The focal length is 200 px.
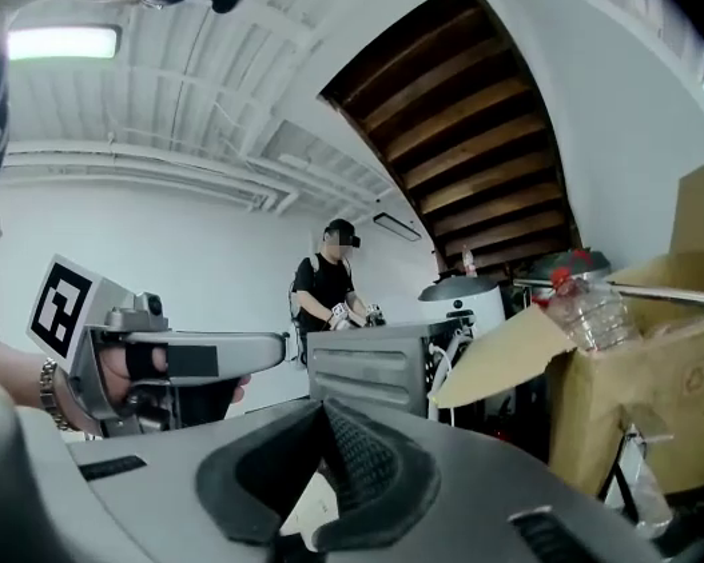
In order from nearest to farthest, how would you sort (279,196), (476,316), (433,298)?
(476,316) → (433,298) → (279,196)

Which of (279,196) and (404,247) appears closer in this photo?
(279,196)

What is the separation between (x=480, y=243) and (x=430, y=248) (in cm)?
290.8

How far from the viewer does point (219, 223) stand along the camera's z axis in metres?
1.75

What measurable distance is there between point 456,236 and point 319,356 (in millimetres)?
1885

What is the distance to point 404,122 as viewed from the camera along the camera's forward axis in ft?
4.21

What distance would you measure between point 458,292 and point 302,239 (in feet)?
6.23

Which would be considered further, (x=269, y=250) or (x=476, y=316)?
(x=269, y=250)

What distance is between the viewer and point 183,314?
1368mm

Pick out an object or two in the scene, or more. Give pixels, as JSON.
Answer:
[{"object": "cardboard box", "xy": [688, 347]}]

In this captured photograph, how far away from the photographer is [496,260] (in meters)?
1.90

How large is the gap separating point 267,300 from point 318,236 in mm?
1128

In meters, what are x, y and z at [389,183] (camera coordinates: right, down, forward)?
(0.428, -1.093, 2.158)

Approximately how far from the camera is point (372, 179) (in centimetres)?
242.7

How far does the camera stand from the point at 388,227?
3.06 m

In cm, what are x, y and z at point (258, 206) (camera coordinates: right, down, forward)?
(-100.5, -84.5, 201.3)

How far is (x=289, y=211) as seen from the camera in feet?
7.79

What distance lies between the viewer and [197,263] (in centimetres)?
153.2
